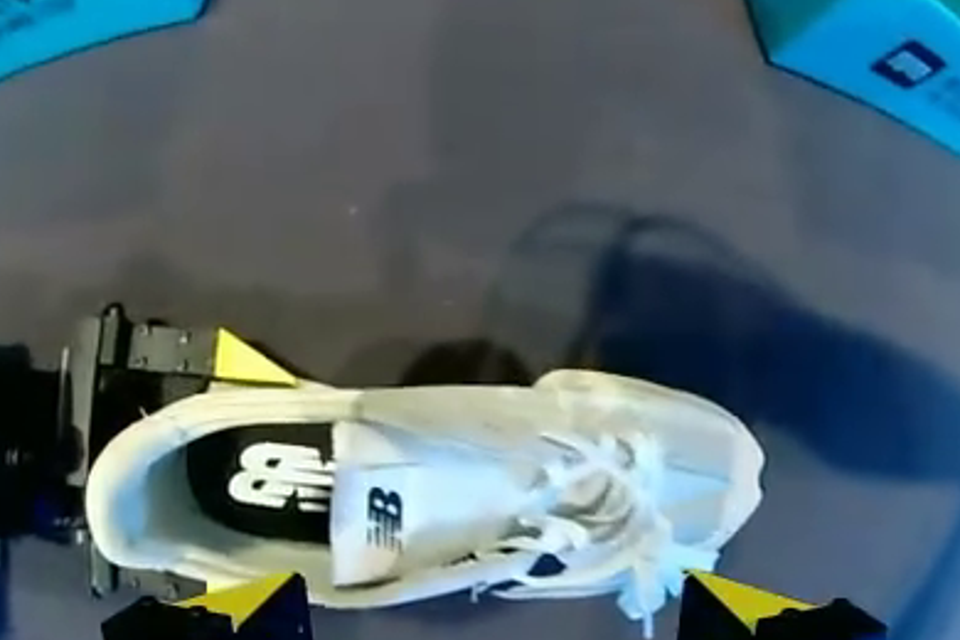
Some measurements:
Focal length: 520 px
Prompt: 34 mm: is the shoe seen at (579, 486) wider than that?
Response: Yes.

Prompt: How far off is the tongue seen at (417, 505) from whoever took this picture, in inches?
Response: Looks like 6.8 in.

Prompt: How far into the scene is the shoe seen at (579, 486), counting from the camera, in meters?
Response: Roughly 0.190 m.

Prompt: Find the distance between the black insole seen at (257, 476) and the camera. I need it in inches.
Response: It's roughly 7.9 in from the lens.

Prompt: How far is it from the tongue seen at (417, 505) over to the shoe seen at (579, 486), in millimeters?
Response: Around 61 mm, point to point.

